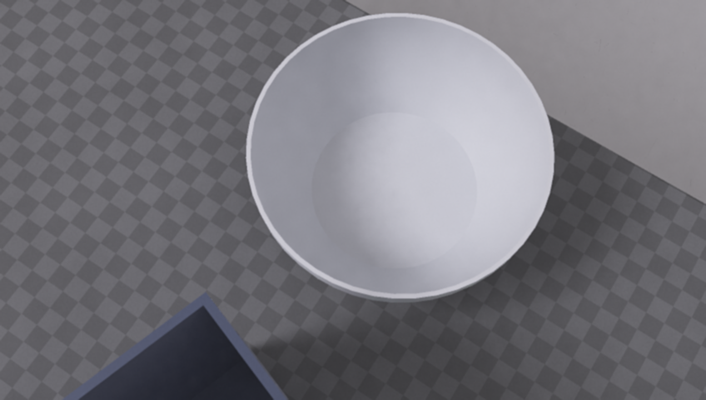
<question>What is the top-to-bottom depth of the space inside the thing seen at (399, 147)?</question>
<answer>4.7 cm</answer>
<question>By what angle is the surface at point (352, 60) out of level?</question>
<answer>67°</answer>
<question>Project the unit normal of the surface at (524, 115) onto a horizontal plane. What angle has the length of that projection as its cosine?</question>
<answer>14°</answer>
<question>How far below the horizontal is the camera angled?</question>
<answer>71°</answer>
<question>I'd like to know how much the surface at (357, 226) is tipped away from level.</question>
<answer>0°</answer>
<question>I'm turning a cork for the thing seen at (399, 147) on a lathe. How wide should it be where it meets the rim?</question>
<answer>11.8 cm</answer>
